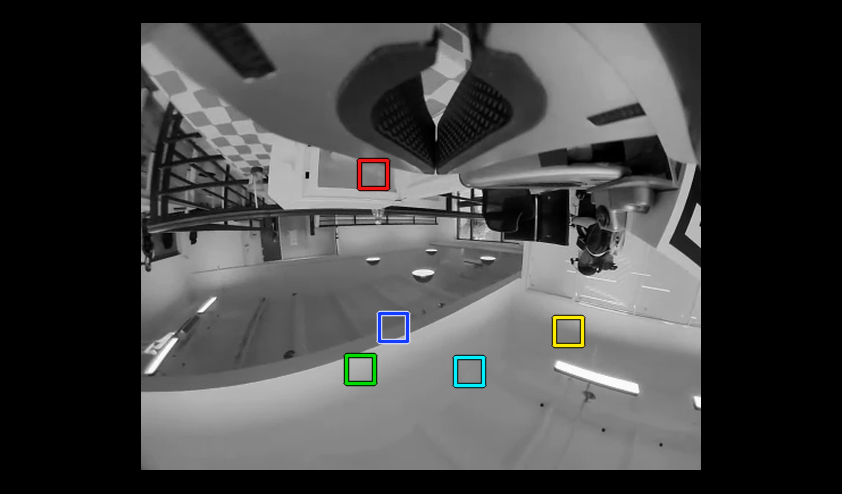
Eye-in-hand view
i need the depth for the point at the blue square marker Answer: 1.71 metres
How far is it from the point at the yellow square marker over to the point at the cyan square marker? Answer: 2.19 metres
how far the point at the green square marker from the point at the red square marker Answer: 1.62 metres
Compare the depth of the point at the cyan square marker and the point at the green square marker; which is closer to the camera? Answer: the point at the green square marker
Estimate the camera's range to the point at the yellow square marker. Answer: 2.51 metres
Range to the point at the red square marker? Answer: 0.82 metres
